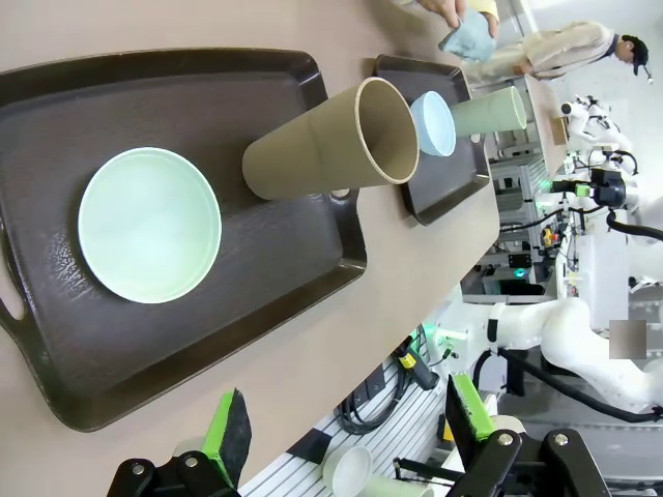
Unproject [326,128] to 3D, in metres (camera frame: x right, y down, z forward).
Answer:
(0.001, -0.103, 0.293)

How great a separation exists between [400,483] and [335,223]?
54.0cm

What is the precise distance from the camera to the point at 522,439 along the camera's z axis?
9.1 centimetres

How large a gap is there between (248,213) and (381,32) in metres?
0.524

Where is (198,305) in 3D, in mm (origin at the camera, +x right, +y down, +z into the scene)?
(-125, 49, 354)

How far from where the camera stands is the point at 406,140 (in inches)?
13.08

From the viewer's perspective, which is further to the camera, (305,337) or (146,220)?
(305,337)

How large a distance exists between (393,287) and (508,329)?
394mm

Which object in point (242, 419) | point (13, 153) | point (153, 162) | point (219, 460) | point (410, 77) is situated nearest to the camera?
point (219, 460)

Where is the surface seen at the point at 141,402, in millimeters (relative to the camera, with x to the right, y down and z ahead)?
(-156, 124, 276)

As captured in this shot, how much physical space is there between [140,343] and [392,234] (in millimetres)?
454

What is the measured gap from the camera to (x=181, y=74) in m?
0.334

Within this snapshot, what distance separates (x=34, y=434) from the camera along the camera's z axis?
21.3 cm

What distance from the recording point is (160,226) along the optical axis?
0.297m

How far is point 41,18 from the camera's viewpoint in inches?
8.25

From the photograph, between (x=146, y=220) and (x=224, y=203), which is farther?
(x=224, y=203)

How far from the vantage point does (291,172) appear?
1.123 feet

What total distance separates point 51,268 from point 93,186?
7.4cm

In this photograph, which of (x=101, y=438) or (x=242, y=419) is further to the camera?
(x=101, y=438)

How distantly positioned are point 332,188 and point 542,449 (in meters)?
0.285

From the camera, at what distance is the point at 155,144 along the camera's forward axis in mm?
316

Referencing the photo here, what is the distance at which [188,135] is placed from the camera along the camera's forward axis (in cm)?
34.5

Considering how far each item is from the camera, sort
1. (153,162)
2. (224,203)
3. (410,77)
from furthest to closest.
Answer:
(410,77)
(224,203)
(153,162)
